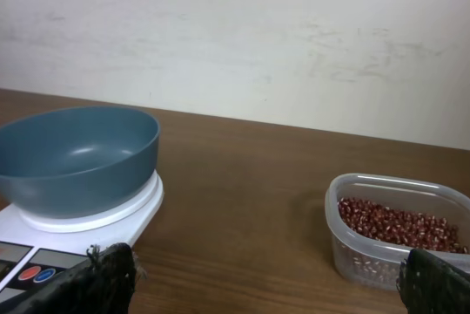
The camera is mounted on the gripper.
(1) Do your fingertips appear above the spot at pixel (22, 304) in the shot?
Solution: yes
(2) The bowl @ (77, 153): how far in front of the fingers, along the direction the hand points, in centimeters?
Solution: 26.1 centimetres
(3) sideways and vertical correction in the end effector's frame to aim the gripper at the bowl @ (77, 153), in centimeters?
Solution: 25.5 centimetres left, 7.7 centimetres down
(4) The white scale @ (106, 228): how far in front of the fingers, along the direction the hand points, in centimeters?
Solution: 16.2 centimetres
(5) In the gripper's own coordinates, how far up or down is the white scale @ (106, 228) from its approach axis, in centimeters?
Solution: 11.8 centimetres down
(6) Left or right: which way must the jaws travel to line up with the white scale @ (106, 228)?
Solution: left
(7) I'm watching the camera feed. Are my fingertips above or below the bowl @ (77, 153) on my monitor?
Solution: below
